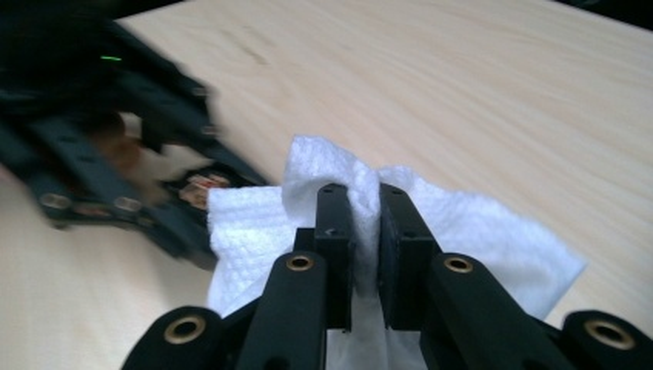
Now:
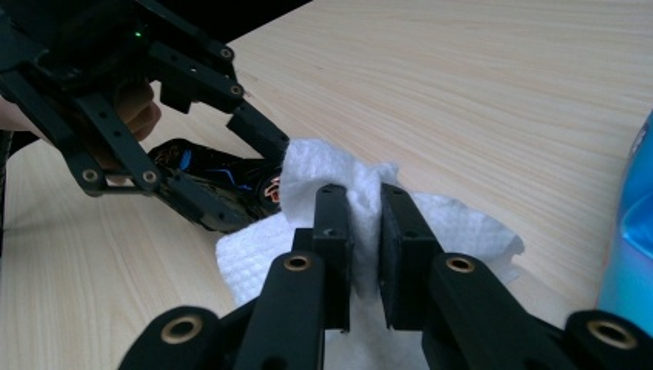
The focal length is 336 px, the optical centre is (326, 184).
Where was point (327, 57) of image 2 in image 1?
[356, 36]
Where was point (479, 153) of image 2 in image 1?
[533, 201]
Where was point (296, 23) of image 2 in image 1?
out of view
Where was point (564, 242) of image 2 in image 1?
hidden
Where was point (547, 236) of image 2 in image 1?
hidden
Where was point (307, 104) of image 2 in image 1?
[332, 91]
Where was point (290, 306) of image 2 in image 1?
on the gripper
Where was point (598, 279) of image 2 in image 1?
out of view
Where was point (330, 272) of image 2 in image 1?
on the gripper
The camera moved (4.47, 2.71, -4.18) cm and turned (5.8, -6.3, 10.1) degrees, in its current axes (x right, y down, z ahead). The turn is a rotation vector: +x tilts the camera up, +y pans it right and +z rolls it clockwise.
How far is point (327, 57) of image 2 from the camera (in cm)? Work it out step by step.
In image 1: (356, 36)
Lens distortion: small
Corrected for the turn = (356, 36) rotated by (-5.8, 6.3, -10.1) degrees = (369, 67)
Disparity in x = 369 - 327 = 42 px
Pixels from centre = 369 - 326 = 43 px
Depth = (focal length × move right - pixels from centre × move ahead) / disparity = (336 × 4.47 - 43 × (-4.18)) / 42 = (1501.92 - (-179.74)) / 42 = 1681.66 / 42 = 40.0 cm
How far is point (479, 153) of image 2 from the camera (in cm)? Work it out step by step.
In image 1: (533, 201)
Lens distortion: small
Corrected for the turn = (533, 201) rotated by (-5.8, 6.3, -10.1) degrees = (592, 195)
Disparity in x = 592 - 479 = 113 px
Pixels from centre = 592 - 326 = 266 px
Depth = (focal length × move right - pixels from centre × move ahead) / disparity = (336 × 4.47 - 266 × (-4.18)) / 113 = (1501.92 - (-1111.88)) / 113 = 2613.8 / 113 = 23.1 cm
